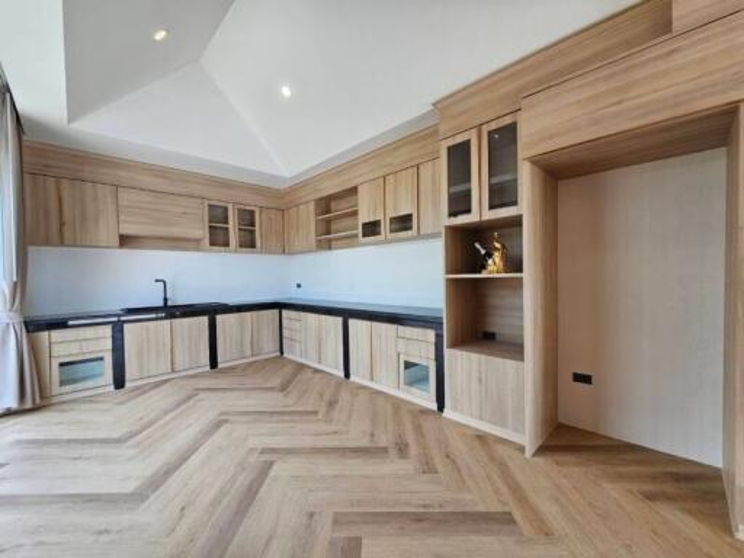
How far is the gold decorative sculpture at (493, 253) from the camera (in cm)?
255.3
